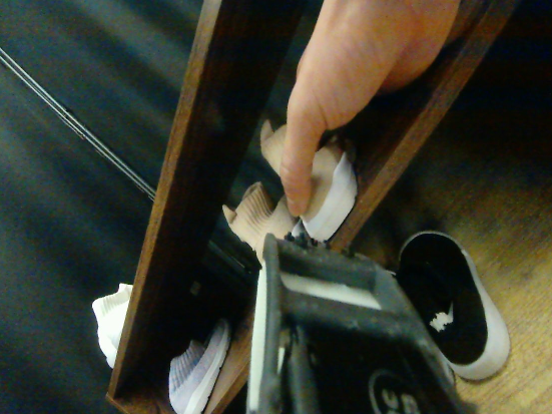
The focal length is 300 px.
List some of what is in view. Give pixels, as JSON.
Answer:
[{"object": "beige shoe", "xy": [331, 182]}]

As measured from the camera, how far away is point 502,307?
18.7 centimetres

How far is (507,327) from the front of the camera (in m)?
0.179

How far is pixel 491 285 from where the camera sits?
0.199m

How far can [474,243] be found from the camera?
0.736 ft
